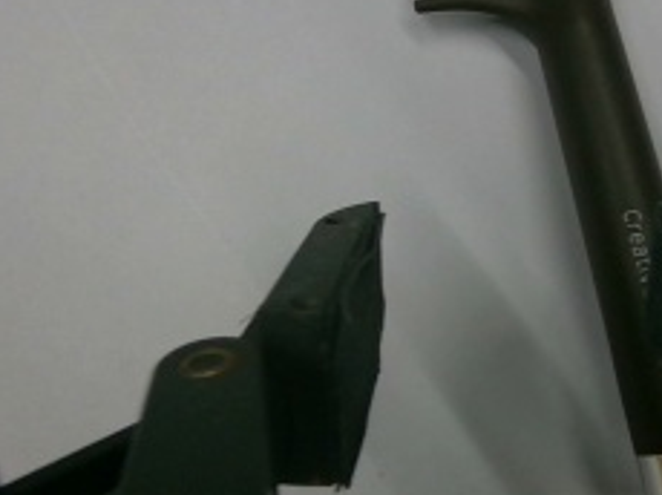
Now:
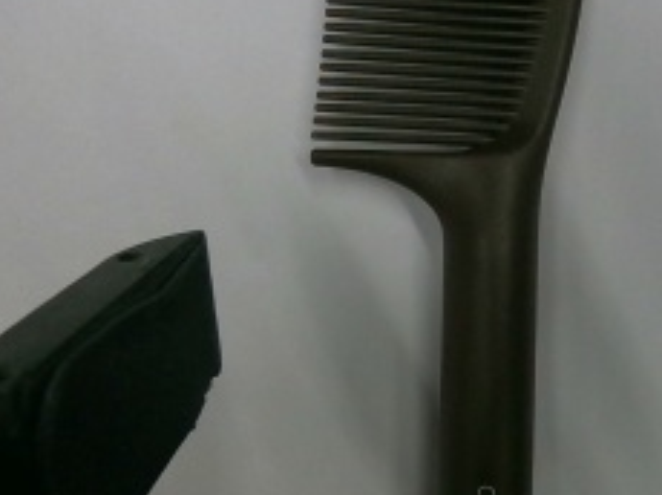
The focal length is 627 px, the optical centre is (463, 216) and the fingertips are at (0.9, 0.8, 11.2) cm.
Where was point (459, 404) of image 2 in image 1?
[587, 161]
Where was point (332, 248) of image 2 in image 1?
[443, 89]
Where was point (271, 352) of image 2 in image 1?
[409, 180]
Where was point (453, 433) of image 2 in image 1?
[581, 183]
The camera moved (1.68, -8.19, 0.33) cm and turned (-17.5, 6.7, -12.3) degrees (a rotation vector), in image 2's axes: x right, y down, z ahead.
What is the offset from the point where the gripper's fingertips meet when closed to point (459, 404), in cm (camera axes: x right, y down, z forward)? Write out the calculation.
Match in image 1: (587, 161)
Lens distortion: small
Corrected for the turn = (587, 161) rotated by (17.5, -6.7, 12.3) degrees = (549, -17)
Shift in y = -17 - 404 = -421 px
Pixels from centre = -17 - 216 = -233 px
Depth = (focal length · move down - pixels from centre · move ahead) / shift = (627 · (-8.19) - (-233) · 0.33) / (-421) = (-5135.13 - (-76.89)) / (-421) = -5058.24 / (-421) = 12.0 cm
Right of the camera = (x - centre x) · depth / focal length = (459 - 463) · 12.0 / 627 = -0.1 cm
Down from the camera = (y - centre y) · depth / focal length = (404 - 216) · 12.0 / 627 = 3.6 cm
Offset = (right, down, depth) - fingertips = (-0.1, 3.6, 12.0) - (0.9, 0.8, 11.2) = (-1.0, 2.8, 0.8) cm
If I closed now, would that point be between the fingertips? no
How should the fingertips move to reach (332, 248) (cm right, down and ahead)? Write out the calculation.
Match in image 1: (443, 89)
Lens distortion: small
Corrected for the turn = (443, 89) rotated by (17.5, -6.7, 12.3) degrees = (416, -142)
Shift in y = -142 - 248 = -390 px
Pixels from centre = -142 - 216 = -358 px
Depth = (focal length · move down - pixels from centre · move ahead) / shift = (627 · (-8.19) - (-358) · 0.33) / (-390) = (-5135.13 - (-118.14)) / (-390) = -5016.99 / (-390) = 12.9 cm
Right of the camera = (x - centre x) · depth / focal length = (332 - 463) · 12.9 / 627 = -2.7 cm
Down from the camera = (y - centre y) · depth / focal length = (248 - 216) · 12.9 / 627 = 0.7 cm
Offset = (right, down, depth) - fingertips = (-2.7, 0.7, 12.9) - (0.9, 0.8, 11.2) = (-3.6, -0.1, 1.7) cm
If I closed now, would that point be between the fingertips? no
